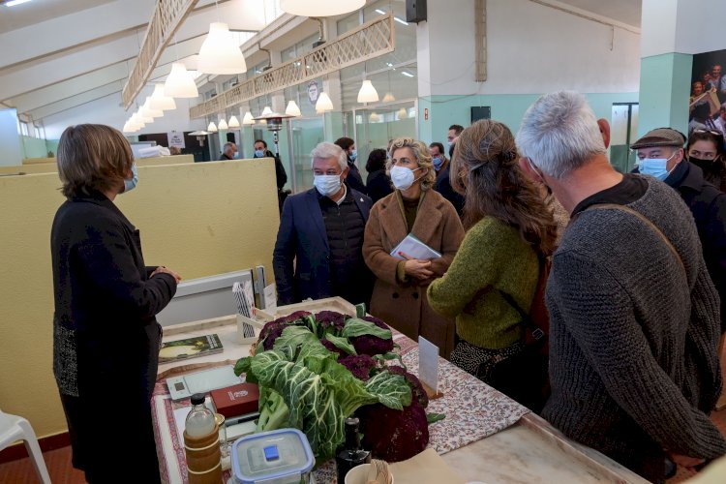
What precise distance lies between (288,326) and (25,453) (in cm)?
230

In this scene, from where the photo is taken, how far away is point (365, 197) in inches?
110

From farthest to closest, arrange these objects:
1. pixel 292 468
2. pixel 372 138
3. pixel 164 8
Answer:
pixel 372 138 → pixel 164 8 → pixel 292 468

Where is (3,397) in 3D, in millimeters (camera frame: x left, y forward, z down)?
(1984, 2764, 857)

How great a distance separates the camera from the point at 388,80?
344 inches

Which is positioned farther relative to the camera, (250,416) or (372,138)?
(372,138)

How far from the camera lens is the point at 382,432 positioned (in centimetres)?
115

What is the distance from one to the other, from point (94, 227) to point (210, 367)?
0.61m

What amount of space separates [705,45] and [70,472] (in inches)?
223

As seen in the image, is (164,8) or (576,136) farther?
(164,8)

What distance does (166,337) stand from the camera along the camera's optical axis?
212 cm

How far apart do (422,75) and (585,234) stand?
6.57m

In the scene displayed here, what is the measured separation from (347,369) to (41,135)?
2372cm

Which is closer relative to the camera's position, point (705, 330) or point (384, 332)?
point (705, 330)

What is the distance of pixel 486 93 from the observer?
7.33m

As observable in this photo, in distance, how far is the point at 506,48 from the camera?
24.1 feet

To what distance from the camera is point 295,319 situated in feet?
5.32

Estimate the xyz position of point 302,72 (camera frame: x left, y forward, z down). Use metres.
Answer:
(1.04, 8.62, -2.92)

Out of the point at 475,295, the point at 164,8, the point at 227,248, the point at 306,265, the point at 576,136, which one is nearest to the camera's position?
the point at 576,136

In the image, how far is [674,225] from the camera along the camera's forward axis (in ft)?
3.52

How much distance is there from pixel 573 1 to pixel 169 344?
7772 millimetres

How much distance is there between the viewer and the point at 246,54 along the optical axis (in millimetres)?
13391

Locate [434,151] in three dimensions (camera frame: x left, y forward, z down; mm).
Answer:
(-760, 5355, -967)
